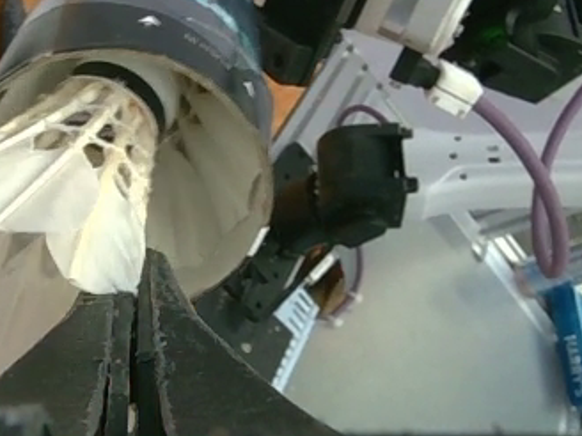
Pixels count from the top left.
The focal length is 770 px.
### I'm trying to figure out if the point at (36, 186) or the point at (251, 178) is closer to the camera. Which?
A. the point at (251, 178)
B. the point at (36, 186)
B.

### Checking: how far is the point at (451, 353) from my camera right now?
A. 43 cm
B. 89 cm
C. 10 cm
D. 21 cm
B.

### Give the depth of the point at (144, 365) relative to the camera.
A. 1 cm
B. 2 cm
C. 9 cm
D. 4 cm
C.

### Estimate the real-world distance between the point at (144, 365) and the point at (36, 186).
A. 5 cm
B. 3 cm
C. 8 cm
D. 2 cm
A.

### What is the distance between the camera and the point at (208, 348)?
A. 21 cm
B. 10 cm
B.

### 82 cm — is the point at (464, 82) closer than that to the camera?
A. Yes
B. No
A.

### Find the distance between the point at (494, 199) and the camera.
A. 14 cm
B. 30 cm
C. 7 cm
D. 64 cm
D.

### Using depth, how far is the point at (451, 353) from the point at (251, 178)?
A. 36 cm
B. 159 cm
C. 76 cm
C.

